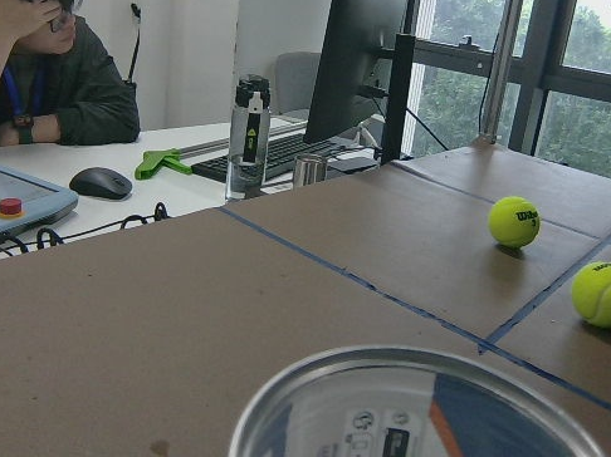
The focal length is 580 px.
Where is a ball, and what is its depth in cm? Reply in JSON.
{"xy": [606, 293], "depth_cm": 58.3}
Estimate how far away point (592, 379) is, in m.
0.52
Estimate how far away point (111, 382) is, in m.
0.43
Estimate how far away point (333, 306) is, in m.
0.57
